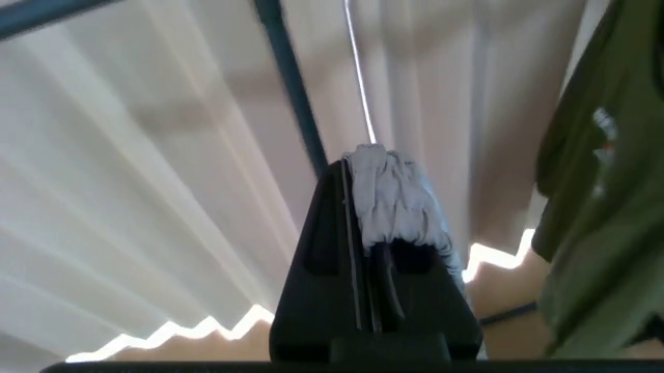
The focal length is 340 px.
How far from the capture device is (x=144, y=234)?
741 millimetres

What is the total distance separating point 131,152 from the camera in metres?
0.572

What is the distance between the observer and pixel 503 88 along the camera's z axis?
1.957ft

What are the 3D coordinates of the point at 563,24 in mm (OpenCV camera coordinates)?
(366, -251, 523)

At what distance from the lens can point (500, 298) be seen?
1.024m

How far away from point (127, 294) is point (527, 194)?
109.0 cm

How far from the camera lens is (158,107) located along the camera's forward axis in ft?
1.708

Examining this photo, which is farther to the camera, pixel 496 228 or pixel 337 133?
pixel 496 228

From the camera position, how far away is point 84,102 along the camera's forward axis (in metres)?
0.494

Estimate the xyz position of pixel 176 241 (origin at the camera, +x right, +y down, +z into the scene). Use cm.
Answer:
(-35.1, 13.2, 78.1)

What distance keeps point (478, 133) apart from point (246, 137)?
449mm

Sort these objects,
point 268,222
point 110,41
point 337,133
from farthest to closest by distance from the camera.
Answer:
point 268,222
point 337,133
point 110,41

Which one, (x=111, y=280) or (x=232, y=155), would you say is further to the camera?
(x=111, y=280)

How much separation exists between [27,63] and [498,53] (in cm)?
67.8

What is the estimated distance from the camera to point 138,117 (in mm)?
526

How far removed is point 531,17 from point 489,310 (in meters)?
0.832

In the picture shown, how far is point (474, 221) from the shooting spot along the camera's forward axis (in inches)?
36.22

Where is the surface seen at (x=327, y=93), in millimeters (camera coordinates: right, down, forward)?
(-2, -143, 529)

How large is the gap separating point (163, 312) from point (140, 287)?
0.168 m

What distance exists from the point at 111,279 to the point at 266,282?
390mm

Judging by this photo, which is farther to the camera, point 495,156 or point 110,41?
point 495,156

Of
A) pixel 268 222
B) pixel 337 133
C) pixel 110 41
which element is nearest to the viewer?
pixel 110 41

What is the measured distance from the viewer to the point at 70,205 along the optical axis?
2.094ft
